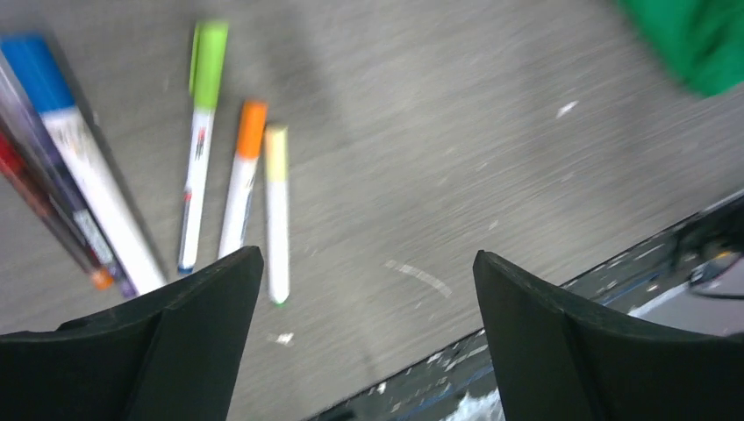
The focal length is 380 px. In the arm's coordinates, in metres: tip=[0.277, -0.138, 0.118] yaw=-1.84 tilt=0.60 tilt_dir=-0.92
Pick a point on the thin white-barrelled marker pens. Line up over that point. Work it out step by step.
Thin white-barrelled marker pens: pixel (237, 193)
Where the gripper would land: (304, 180)
Error right in the picture: about -0.041 m
Error up in the picture: about 0.000 m
Picture right, in the arm's axes = (cos(yaw), sin(yaw)) = (cos(-1.84), sin(-1.84)) = (-0.266, -0.964)
Picture up, in the arm's axes = (-sin(yaw), cos(yaw)) = (0.964, -0.266)
Move = error right * picture right + error up * picture up = -0.041 * (-0.266, -0.964) + 0.000 * (0.964, -0.266) = (0.011, 0.040) m
New position = tip + move = (0.277, -0.138) + (0.011, 0.040) = (0.288, -0.098) m
Distance to move = sqrt(0.011^2 + 0.040^2) = 0.041 m
Lined up to begin with (within 0.02 m)? 0.041 >= 0.02, so no
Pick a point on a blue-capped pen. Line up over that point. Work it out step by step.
Blue-capped pen: pixel (79, 167)
Where the gripper would land: (304, 180)
Error right in the picture: about -0.109 m
Error up in the picture: about 0.026 m
Picture right, in the arm's axes = (cos(yaw), sin(yaw)) = (cos(-1.84), sin(-1.84)) = (-0.266, -0.964)
Picture up, in the arm's axes = (-sin(yaw), cos(yaw)) = (0.964, -0.266)
Move = error right * picture right + error up * picture up = -0.109 * (-0.266, -0.964) + 0.026 * (0.964, -0.266) = (0.054, 0.098) m
New position = tip + move = (0.277, -0.138) + (0.054, 0.098) = (0.331, -0.040) m
Distance to move = sqrt(0.054^2 + 0.098^2) = 0.112 m
Lined up to begin with (within 0.02 m)? 0.112 >= 0.02, so no
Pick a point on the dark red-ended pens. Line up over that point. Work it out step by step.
Dark red-ended pens: pixel (44, 206)
Where the gripper would land: (304, 180)
Error right in the picture: about -0.131 m
Error up in the picture: about 0.005 m (measured in the arm's xy plane; from this camera angle, the point appears below the landing spot)
Picture right, in the arm's axes = (cos(yaw), sin(yaw)) = (cos(-1.84), sin(-1.84)) = (-0.266, -0.964)
Picture up, in the arm's axes = (-sin(yaw), cos(yaw)) = (0.964, -0.266)
Move = error right * picture right + error up * picture up = -0.131 * (-0.266, -0.964) + 0.005 * (0.964, -0.266) = (0.040, 0.125) m
New position = tip + move = (0.277, -0.138) + (0.040, 0.125) = (0.317, -0.013) m
Distance to move = sqrt(0.040^2 + 0.125^2) = 0.131 m
Lined up to begin with (within 0.02 m)? 0.131 >= 0.02, so no
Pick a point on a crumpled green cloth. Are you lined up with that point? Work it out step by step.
Crumpled green cloth: pixel (693, 39)
Where the gripper would land: (304, 180)
Error right in the picture: about 0.301 m
Error up in the picture: about 0.084 m
Picture right, in the arm's axes = (cos(yaw), sin(yaw)) = (cos(-1.84), sin(-1.84)) = (-0.266, -0.964)
Picture up, in the arm's axes = (-sin(yaw), cos(yaw)) = (0.964, -0.266)
Move = error right * picture right + error up * picture up = 0.301 * (-0.266, -0.964) + 0.084 * (0.964, -0.266) = (0.001, -0.313) m
New position = tip + move = (0.277, -0.138) + (0.001, -0.313) = (0.278, -0.451) m
Distance to move = sqrt(0.001^2 + (-0.313)^2) = 0.313 m
Lined up (within 0.02 m)? 0.313 >= 0.02, so no
